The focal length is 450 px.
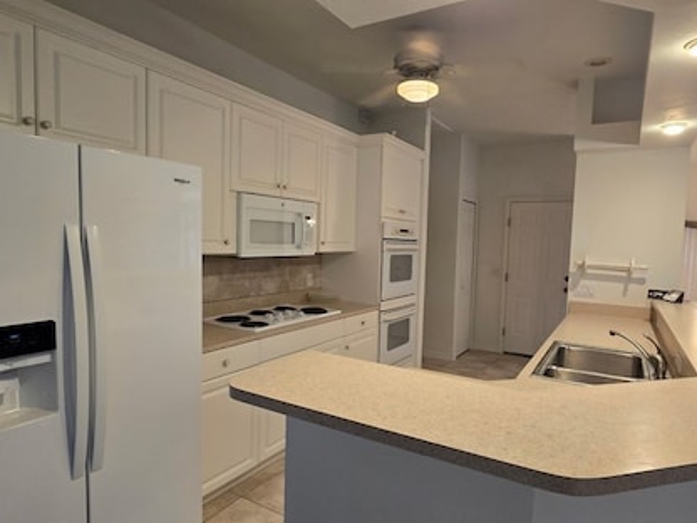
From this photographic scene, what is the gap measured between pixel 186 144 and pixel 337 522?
1971 millimetres

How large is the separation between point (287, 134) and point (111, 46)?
117cm

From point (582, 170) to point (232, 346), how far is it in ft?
9.33

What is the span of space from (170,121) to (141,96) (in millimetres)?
174

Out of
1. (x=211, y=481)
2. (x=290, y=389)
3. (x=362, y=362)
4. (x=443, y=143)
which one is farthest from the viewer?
(x=443, y=143)

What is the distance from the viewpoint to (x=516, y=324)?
17.8ft

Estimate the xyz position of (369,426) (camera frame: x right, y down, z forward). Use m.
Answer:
(0.05, 0.36, 0.96)

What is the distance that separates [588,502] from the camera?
3.03ft

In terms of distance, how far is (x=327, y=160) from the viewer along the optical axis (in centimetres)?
339

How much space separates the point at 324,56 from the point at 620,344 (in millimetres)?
2547

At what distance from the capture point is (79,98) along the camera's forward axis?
197 cm

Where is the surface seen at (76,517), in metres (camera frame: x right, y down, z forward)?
(-0.94, 0.89, 1.60)

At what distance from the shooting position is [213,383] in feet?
7.45

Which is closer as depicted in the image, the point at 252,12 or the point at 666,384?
the point at 666,384

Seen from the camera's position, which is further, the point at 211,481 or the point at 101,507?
the point at 211,481

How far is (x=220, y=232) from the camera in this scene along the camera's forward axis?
260 cm

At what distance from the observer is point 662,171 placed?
3126mm

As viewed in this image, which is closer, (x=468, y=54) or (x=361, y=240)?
(x=468, y=54)

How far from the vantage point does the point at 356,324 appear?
11.0ft

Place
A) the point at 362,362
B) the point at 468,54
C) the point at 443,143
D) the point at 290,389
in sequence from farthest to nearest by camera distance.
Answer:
the point at 443,143
the point at 468,54
the point at 362,362
the point at 290,389

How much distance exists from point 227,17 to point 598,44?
7.00 ft

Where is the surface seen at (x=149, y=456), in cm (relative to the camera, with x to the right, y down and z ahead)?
(-79, 78, 183)

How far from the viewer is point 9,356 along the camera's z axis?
1.44 m
